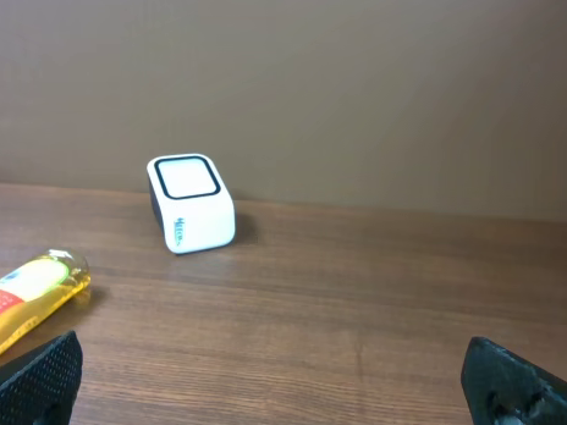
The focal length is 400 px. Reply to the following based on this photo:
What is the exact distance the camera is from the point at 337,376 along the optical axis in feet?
1.068

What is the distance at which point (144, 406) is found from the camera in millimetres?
288

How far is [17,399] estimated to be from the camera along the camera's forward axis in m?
0.071

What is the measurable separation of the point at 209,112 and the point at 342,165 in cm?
21.2

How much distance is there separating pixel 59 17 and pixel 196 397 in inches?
20.66

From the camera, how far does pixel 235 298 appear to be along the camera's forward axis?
1.343ft

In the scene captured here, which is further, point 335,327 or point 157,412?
point 335,327

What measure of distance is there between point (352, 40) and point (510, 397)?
0.516 meters

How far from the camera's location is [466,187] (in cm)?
60.5

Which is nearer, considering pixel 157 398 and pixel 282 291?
pixel 157 398

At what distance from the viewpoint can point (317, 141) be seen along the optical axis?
0.585 m

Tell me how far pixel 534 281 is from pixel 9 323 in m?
0.542

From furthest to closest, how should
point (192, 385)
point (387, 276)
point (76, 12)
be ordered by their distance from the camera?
1. point (76, 12)
2. point (387, 276)
3. point (192, 385)

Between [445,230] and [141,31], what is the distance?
51.0cm

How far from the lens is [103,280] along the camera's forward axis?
1.386ft

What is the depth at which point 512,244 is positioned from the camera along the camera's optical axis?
550 mm

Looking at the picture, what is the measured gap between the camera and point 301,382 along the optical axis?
1.042 feet

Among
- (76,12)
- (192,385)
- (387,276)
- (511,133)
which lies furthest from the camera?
(511,133)

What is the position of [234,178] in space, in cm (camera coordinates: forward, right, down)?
(62.2, -7.8, -5.3)

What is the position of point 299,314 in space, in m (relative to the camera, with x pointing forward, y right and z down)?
(0.394, 0.016, 0.101)

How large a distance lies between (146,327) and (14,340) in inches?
4.14

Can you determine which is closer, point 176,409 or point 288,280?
point 176,409

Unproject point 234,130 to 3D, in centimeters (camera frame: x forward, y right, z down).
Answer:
(58.5, -7.4, -12.2)
